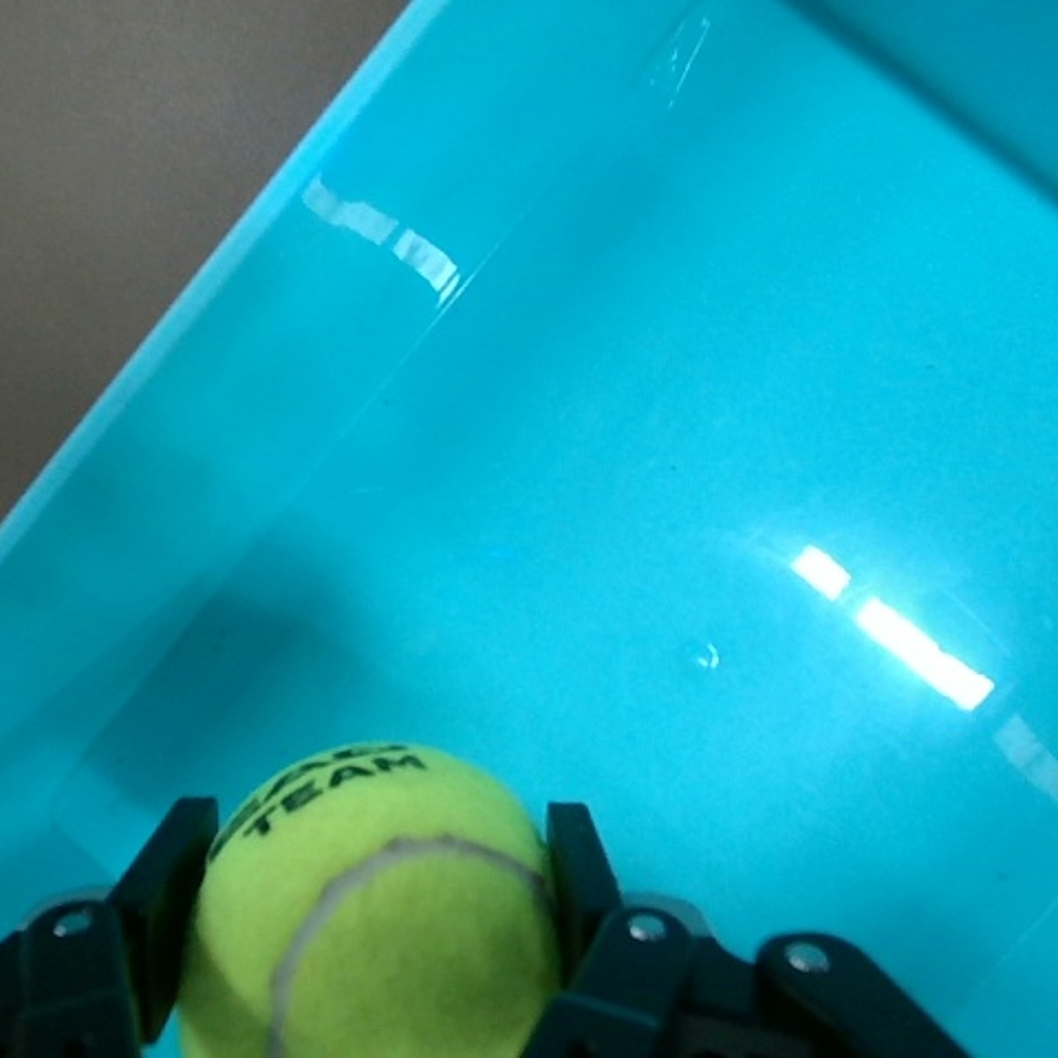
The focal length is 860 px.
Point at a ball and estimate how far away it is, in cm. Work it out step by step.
Pixel: (375, 900)
Edge pixels: (195, 900), (554, 900)
Size in the image = 554 - 195 = 359 px
Actual size ≈ 5.6 cm
Depth = focal length * actual size / size in the image = 860 * 5.6 / 359 = 13.4 cm
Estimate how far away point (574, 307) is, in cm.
23.0
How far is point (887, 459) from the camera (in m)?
0.226
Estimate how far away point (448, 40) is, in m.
0.138
